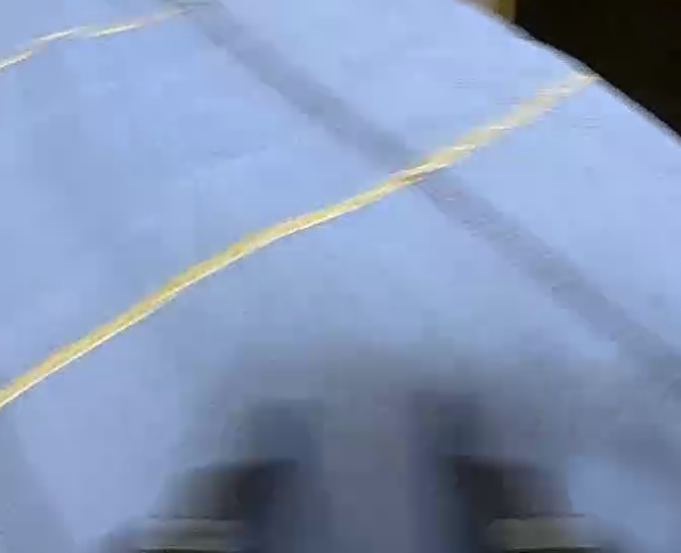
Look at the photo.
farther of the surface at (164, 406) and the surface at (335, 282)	the surface at (335, 282)
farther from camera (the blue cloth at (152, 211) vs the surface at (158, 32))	the surface at (158, 32)
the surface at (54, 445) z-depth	14.7 cm
